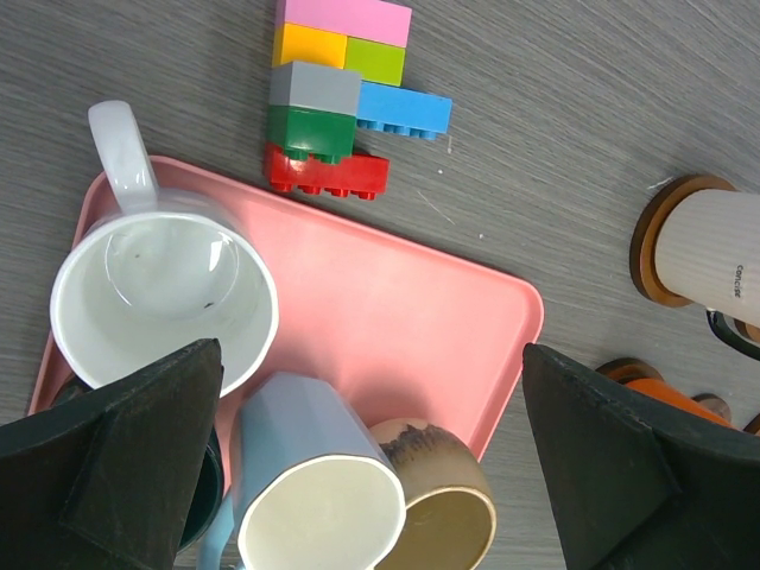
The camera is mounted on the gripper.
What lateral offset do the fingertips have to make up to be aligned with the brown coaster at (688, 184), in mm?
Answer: 241 millimeters right
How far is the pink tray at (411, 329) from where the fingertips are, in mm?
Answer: around 210 millimeters
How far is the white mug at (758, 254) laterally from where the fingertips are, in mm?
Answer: 243 millimeters right
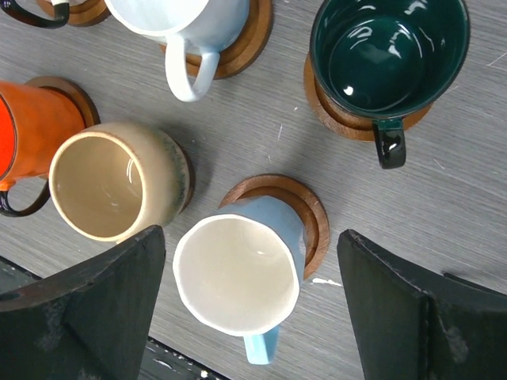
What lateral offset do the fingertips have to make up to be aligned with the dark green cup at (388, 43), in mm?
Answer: 108 millimeters right
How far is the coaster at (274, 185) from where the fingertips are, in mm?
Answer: around 168 millimeters
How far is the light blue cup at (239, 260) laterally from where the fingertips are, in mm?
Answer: 12 millimeters left
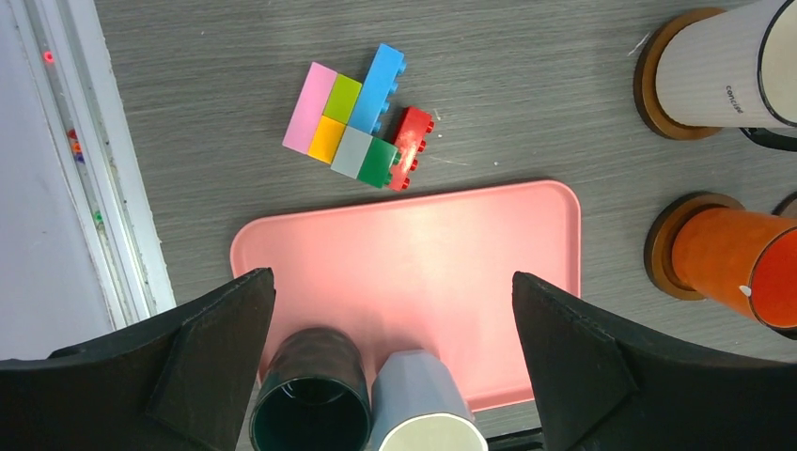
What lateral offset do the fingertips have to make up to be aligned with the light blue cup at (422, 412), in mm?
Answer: 19 millimeters right
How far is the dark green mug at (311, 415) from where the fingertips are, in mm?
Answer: around 270 millimeters
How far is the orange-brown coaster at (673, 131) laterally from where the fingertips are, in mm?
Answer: 248 millimeters right
